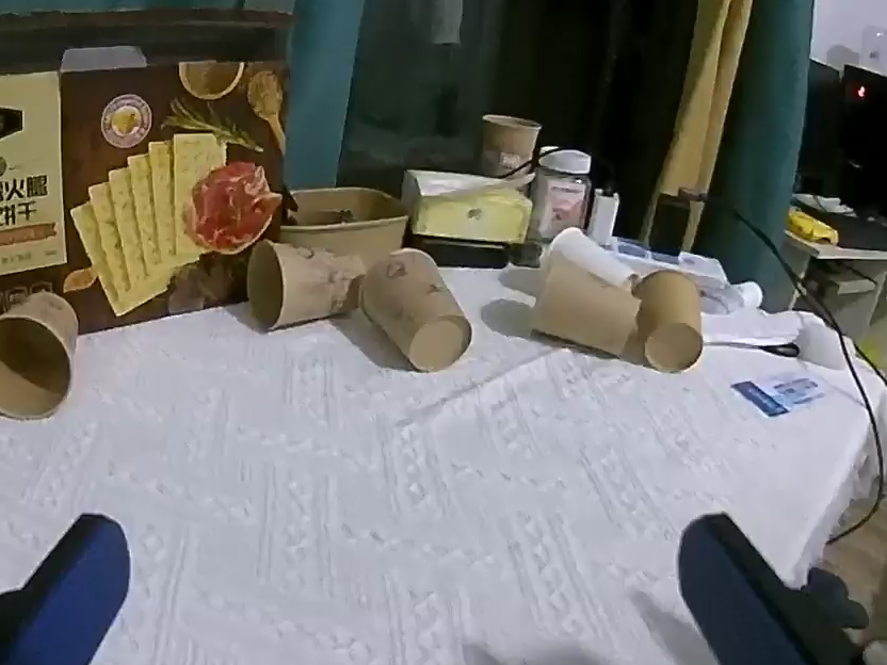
Accounting for perspective, the smaller of the brown paper cup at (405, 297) and the cracker box at (97, 158) is the brown paper cup.
The horizontal direction the cracker box at (97, 158) must move in the image to reach the brown paper cup is right.
Along the image's vertical axis, the cracker box at (97, 158) is displaced from the brown paper cup in this direction: up.
